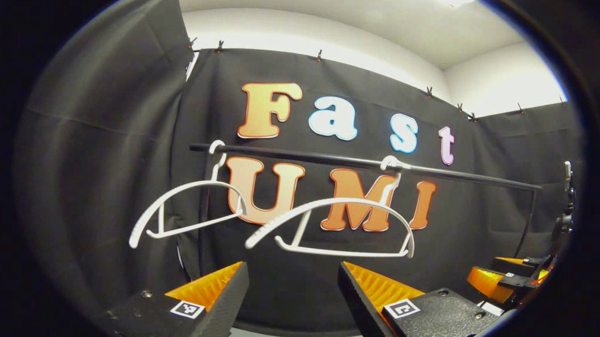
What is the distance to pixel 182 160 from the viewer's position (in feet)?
2.53

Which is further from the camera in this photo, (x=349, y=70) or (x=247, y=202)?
(x=349, y=70)

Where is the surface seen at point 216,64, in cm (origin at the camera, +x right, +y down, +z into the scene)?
(-44.8, -65.5, 81.9)

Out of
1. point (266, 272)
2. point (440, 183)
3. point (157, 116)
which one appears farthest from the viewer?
point (440, 183)

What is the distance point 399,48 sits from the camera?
1.04 meters

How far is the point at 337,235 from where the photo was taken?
0.82m

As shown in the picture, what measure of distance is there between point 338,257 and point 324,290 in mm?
255

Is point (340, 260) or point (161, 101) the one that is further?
point (340, 260)

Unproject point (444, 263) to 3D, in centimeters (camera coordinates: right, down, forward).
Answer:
(106.0, 77.2, 90.3)

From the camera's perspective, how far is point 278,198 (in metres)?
0.79

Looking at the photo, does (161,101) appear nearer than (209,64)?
Yes

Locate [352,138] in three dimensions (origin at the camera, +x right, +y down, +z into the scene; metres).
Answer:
(0.252, -0.162, 0.872)

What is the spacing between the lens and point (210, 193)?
81.1cm

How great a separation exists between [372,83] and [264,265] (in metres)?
1.25

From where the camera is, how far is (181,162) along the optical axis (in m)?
0.77

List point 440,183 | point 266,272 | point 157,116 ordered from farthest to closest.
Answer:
point 440,183
point 266,272
point 157,116

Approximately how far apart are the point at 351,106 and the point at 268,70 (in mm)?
480

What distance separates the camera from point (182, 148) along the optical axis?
30.35 inches

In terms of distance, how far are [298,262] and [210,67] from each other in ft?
4.05

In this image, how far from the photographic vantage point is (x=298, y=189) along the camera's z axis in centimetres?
80.5

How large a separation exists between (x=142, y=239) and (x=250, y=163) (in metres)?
0.60

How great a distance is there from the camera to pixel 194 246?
0.77 m

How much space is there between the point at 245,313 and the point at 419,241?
1165 mm
